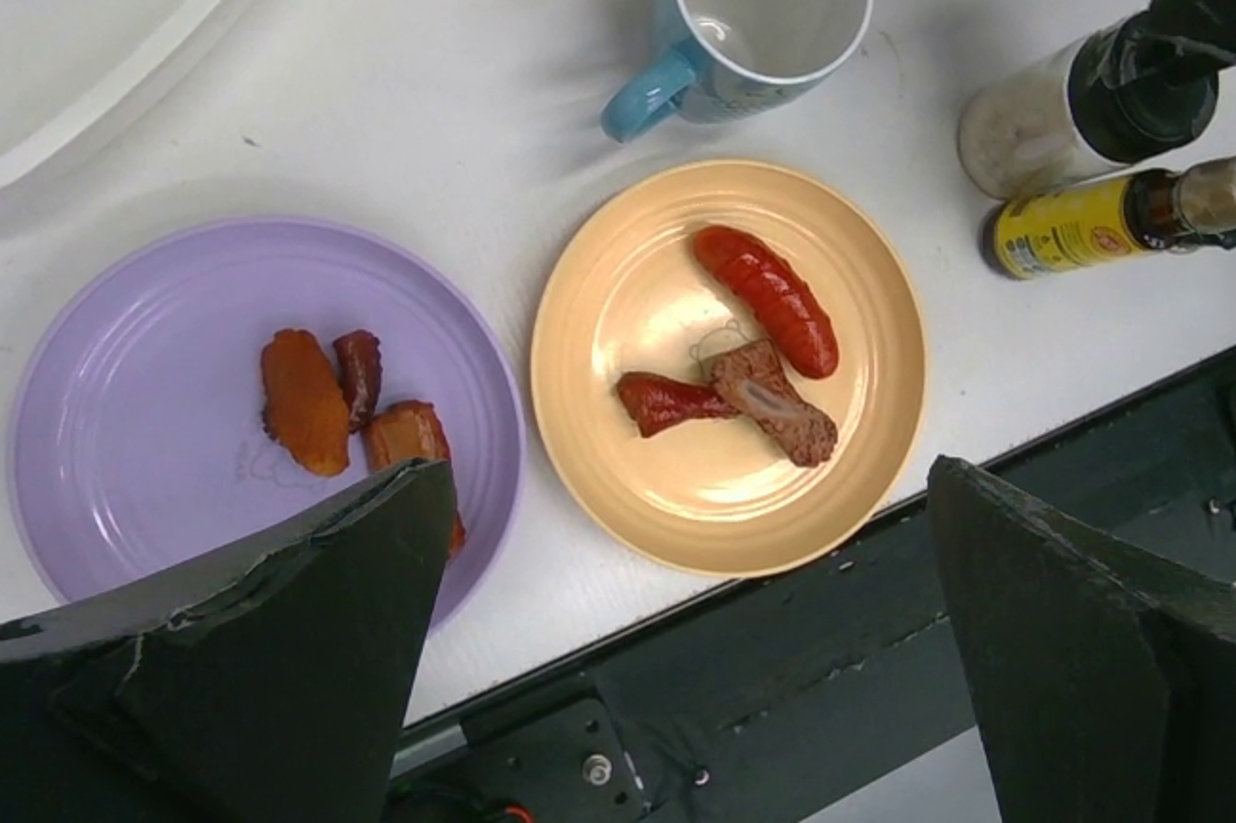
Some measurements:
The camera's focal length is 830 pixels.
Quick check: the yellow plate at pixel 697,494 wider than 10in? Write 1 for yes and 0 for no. 0
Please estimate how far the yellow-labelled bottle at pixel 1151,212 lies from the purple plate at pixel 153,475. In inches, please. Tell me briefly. 17.3in
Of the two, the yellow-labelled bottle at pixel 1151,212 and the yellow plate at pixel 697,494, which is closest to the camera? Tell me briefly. That would be the yellow-labelled bottle.
